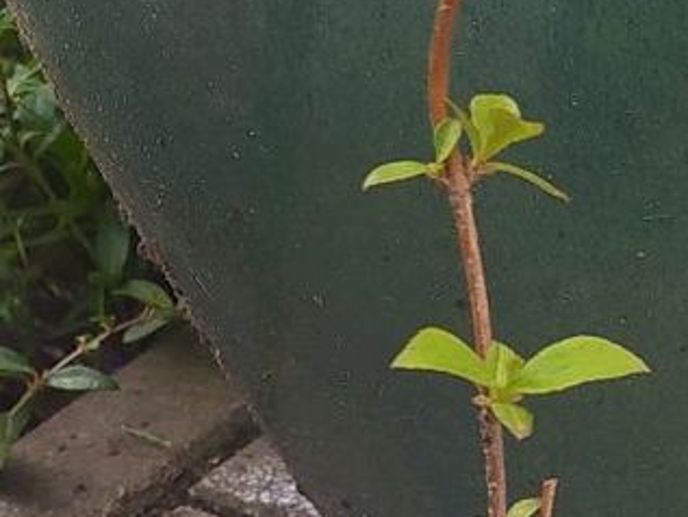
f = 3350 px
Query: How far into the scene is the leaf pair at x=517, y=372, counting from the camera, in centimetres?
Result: 79.8 centimetres
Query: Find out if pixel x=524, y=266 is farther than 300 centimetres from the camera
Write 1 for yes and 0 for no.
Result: 0
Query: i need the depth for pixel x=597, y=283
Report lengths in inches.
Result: 44.1 inches
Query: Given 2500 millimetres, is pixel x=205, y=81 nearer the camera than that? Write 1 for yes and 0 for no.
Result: 1
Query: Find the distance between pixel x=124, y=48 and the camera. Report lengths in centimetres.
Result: 114.5 centimetres
